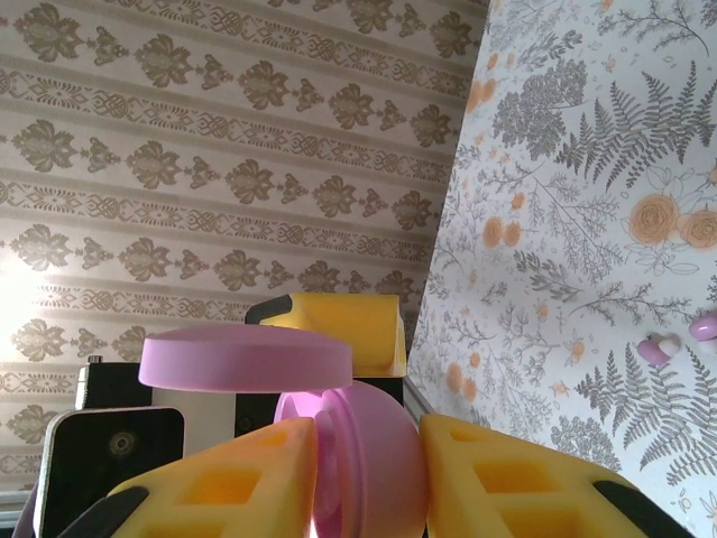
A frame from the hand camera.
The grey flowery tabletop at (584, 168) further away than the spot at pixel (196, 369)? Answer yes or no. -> Yes.
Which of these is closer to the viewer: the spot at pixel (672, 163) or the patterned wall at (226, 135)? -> The spot at pixel (672, 163) is nearer.
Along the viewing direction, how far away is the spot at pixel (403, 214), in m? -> It's roughly 0.748 meters from the lens.
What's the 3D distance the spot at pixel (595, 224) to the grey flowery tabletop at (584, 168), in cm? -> Roughly 6.0 centimeters in a straight line.
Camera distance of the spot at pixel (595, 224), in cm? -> The depth is 39.6 centimeters.
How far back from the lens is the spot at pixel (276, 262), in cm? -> Depth: 71.3 centimeters.
